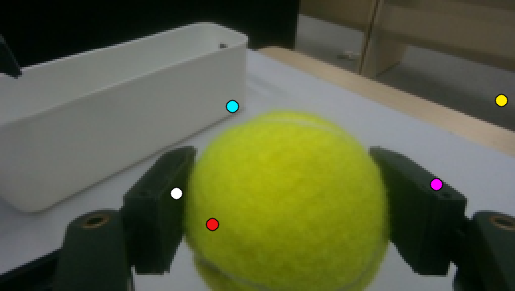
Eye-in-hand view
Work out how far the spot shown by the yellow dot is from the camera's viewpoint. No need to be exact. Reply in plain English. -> 161 centimeters from the camera.
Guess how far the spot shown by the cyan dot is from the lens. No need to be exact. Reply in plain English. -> About 34 centimeters.
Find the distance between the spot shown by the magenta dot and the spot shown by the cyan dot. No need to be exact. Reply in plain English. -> I get 29 centimeters.
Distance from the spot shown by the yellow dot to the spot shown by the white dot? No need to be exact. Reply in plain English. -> It's about 218 centimeters.
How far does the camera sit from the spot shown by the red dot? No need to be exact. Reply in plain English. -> Somewhere near 7 centimeters.
